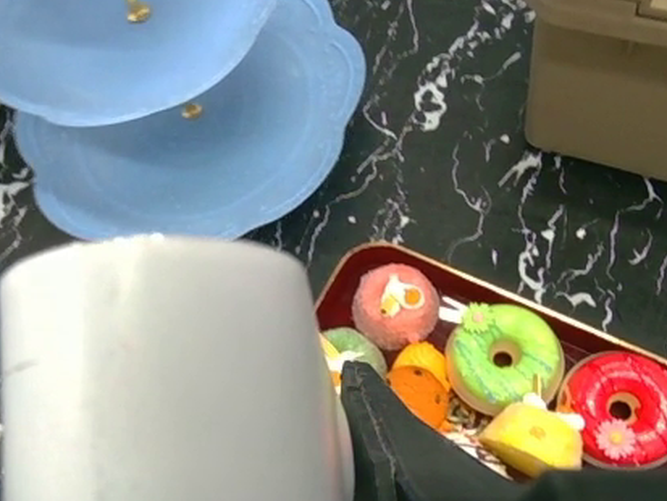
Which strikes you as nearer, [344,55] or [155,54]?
[155,54]

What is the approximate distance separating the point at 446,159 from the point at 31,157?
30.4 centimetres

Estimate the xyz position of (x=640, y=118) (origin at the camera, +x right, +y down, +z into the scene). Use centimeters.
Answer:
(18.2, -7.8, 42.9)

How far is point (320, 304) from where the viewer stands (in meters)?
0.457

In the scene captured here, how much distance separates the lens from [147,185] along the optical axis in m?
0.508

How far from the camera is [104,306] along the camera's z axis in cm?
6.9

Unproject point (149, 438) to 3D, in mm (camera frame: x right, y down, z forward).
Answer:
(-17, 18, 64)

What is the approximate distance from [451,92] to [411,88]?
0.031 m

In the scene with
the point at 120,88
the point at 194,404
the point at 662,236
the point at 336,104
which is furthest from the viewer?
the point at 336,104

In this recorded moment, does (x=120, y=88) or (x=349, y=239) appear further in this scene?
(x=349, y=239)

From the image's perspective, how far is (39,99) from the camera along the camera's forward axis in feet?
1.329

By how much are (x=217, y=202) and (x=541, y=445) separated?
10.45 inches

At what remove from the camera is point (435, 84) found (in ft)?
1.804

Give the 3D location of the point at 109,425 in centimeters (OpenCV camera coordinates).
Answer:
(-2.1, 1.7, 6.4)

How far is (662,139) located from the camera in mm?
438

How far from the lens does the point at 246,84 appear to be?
537 mm

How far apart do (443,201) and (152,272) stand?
1.456 ft

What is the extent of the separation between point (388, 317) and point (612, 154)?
0.612 ft

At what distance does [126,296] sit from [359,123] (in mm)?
486

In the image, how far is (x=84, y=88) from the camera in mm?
414

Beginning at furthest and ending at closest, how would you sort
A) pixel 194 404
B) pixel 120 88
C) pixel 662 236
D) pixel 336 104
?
1. pixel 336 104
2. pixel 662 236
3. pixel 120 88
4. pixel 194 404

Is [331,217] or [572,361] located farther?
[331,217]

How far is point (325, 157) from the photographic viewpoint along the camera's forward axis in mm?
486
